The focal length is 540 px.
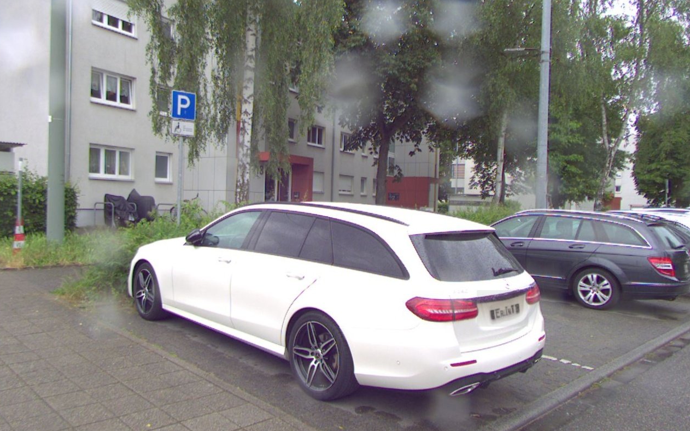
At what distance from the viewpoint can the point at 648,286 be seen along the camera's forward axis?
27.8 ft

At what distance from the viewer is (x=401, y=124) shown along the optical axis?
25.0 metres

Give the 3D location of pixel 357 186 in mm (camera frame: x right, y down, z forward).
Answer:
(783, -1921, 36953)

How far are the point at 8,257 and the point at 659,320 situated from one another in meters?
10.1

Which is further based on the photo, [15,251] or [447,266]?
[15,251]

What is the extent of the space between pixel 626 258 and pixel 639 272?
0.81 feet

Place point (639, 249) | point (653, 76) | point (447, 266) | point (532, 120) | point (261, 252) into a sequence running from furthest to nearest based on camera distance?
point (653, 76) → point (532, 120) → point (639, 249) → point (261, 252) → point (447, 266)

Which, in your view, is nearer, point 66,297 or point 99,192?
point 66,297

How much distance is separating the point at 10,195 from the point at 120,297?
713 cm

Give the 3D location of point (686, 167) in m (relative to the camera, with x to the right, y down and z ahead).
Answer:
(36.54, -5.01, 63.29)

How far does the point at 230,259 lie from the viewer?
5.11 m

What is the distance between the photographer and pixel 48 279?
7.88m

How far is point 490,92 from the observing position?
24.5m

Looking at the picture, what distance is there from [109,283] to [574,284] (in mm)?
7126

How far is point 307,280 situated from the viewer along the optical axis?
4.37m

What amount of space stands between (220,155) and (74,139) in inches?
223

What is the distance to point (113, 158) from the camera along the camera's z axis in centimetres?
1980

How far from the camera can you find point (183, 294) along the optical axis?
18.6ft

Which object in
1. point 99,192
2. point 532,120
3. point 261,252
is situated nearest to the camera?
point 261,252

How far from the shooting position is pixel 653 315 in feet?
27.6

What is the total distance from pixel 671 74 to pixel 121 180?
84.5 ft

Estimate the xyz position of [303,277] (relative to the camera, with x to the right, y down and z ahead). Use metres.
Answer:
(-0.35, 0.49, 4.41)

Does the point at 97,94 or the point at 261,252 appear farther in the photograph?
the point at 97,94
